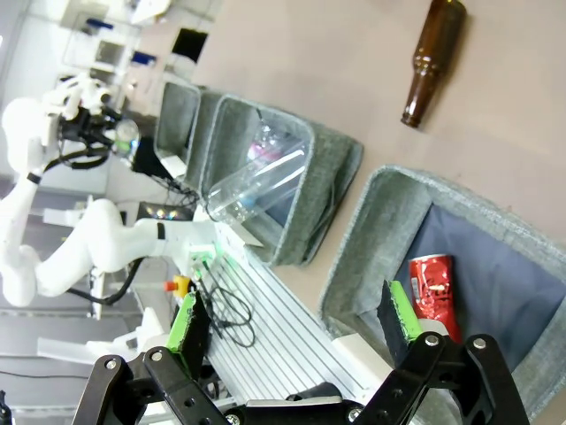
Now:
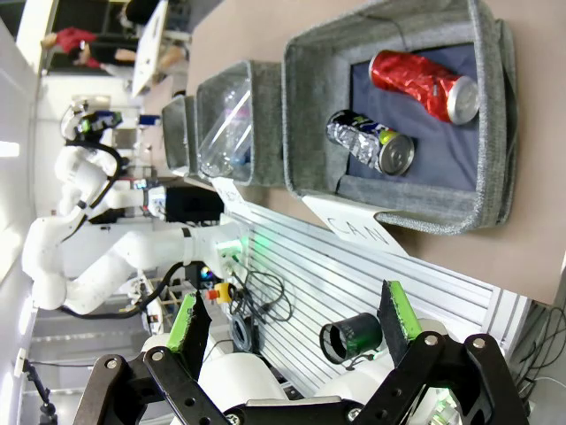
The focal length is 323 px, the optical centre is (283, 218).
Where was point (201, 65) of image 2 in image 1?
[226, 45]
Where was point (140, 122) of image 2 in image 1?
[133, 59]
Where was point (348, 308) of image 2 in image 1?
[317, 373]
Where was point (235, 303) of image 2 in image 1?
hidden
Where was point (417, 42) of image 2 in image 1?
[518, 245]
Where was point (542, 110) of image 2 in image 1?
out of view
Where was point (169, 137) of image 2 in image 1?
[166, 115]
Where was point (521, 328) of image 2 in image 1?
out of view
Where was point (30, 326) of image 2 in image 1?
out of view
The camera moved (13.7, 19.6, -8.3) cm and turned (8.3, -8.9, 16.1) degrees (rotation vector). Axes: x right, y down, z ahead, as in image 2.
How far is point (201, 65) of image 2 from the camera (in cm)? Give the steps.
In image 1: (226, 45)
Lens distortion: too large to triangulate
Depth by eye ≈ 98.6 cm
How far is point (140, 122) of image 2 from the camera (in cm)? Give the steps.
In image 1: (133, 59)
Lens distortion: too large to triangulate
Depth by eye ≈ 200.3 cm
